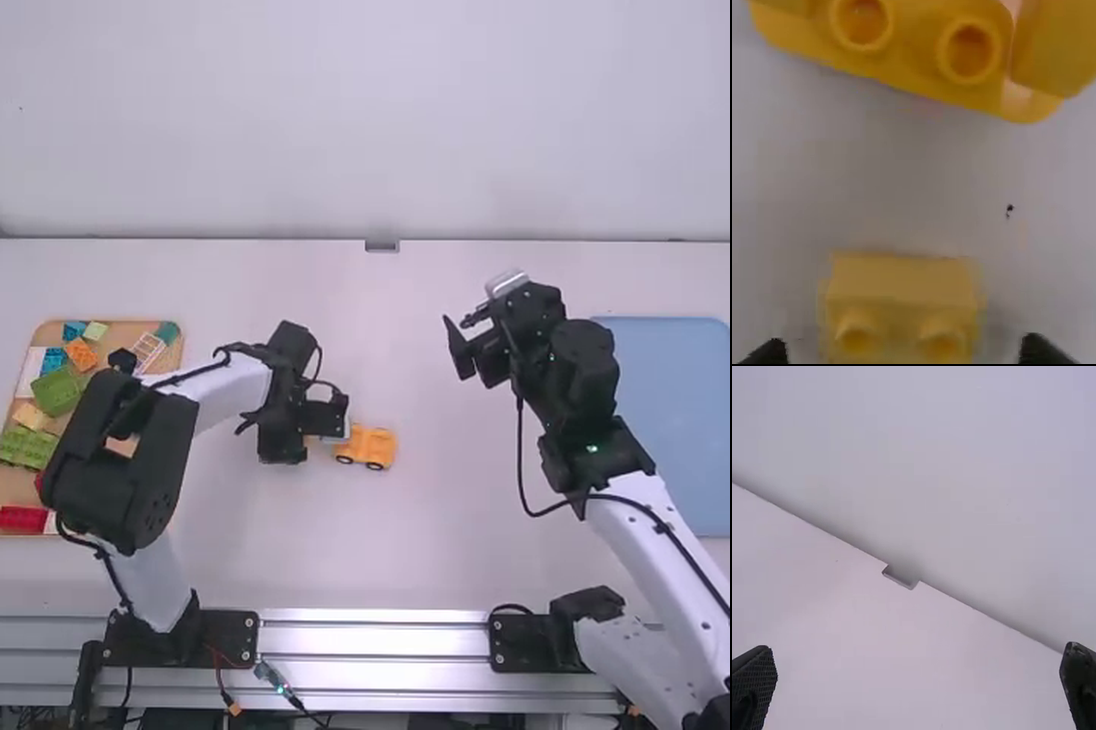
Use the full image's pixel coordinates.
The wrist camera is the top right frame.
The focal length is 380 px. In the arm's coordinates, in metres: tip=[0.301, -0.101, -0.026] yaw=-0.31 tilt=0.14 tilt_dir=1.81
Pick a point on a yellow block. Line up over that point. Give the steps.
Yellow block: at (899, 347)
Spot straight below the gripper: (905, 356)
Gap right in the picture ≈ 0.000 m
Gap up in the picture ≈ 0.014 m
Picture right, in the arm's axes = (cos(yaw), sin(yaw)) = (cos(-0.31), sin(-0.31)) = (0.952, -0.305)
Picture up, in the arm's axes = (-sin(yaw), cos(yaw)) = (0.305, 0.952)
Move = gap right · picture right + gap up · picture up = 0.000 · (0.952, -0.305) + 0.014 · (0.305, 0.952) = (0.004, 0.013) m
New position = tip + move = (0.301, -0.101) + (0.004, 0.013) = (0.305, -0.088) m
Length of the move = √(0.004² + 0.013²) = 0.014 m
Lined up already (within 0.02 m)? 0.014 < 0.02, so yes
